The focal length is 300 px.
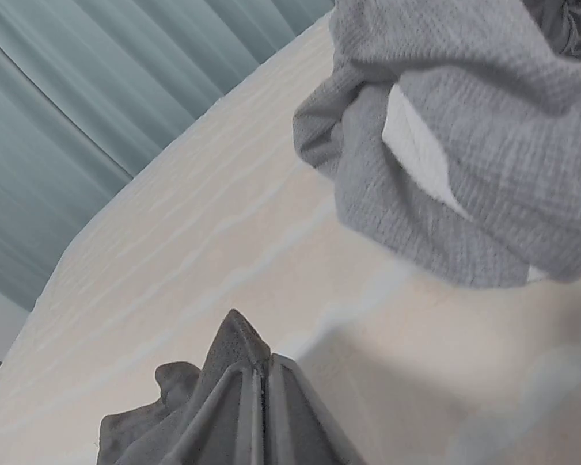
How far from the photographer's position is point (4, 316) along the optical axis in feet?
5.318

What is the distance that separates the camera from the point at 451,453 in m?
0.080

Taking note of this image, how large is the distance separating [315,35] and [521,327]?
0.745 meters

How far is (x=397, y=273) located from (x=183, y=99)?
4.079 feet

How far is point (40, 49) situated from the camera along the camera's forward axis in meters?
0.855

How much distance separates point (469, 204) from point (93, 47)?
55.09 inches

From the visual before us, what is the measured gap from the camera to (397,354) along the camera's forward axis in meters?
0.115

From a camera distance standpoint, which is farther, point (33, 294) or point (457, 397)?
point (33, 294)

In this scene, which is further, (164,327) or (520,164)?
(164,327)

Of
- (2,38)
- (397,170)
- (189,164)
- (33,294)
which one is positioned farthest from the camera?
(33,294)

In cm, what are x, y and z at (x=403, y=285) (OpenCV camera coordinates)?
(5.1, 2.4, 13.2)

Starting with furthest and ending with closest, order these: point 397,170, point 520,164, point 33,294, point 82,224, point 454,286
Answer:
1. point 33,294
2. point 82,224
3. point 397,170
4. point 454,286
5. point 520,164

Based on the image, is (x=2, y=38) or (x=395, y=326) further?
(x=2, y=38)

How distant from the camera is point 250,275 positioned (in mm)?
204

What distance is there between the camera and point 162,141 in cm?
120.4

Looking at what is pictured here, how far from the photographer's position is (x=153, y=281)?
0.296 meters

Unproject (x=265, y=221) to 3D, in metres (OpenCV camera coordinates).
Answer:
(-0.020, -0.009, 0.238)

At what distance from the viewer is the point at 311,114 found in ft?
0.723

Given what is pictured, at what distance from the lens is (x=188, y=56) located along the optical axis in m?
1.030

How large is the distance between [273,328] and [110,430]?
0.132m

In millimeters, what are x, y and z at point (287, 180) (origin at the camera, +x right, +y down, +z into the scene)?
(-3, -45, 258)

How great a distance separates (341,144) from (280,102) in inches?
9.89

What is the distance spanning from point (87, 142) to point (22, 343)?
3.103 feet
